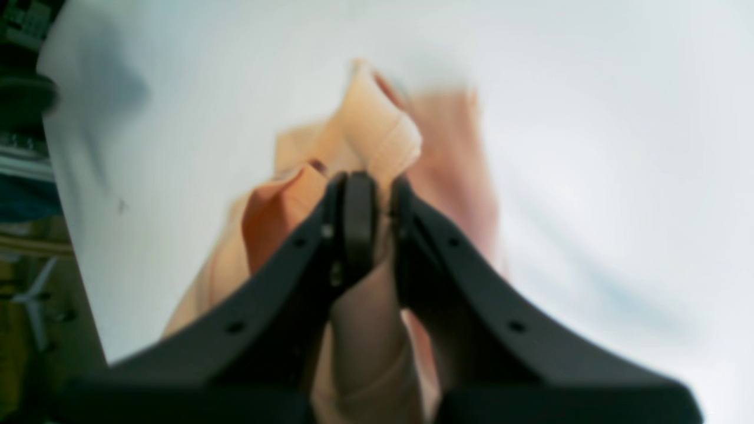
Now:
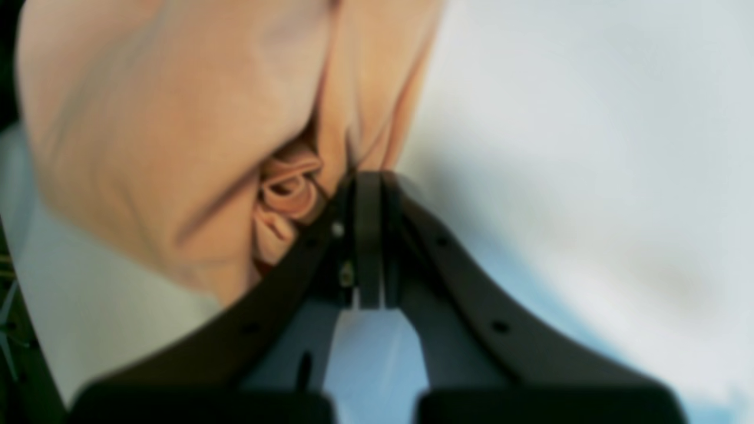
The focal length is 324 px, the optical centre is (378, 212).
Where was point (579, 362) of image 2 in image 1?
on the gripper
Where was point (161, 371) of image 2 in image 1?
on the gripper
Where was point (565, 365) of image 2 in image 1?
on the gripper
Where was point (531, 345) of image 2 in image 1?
on the gripper
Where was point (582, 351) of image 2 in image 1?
on the gripper
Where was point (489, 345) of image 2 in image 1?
on the gripper
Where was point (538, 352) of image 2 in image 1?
on the gripper
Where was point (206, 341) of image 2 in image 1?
on the gripper
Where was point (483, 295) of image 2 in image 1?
on the gripper
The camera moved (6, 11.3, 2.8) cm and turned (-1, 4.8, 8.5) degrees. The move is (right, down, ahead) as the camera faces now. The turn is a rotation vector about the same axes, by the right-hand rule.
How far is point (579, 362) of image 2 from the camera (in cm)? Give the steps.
Same point in image 1: it moves with the camera, so can't triangulate
Estimated depth: about 5.3 cm
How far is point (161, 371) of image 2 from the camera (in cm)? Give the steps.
Same point in image 1: it moves with the camera, so can't triangulate
Estimated depth: about 4.9 cm
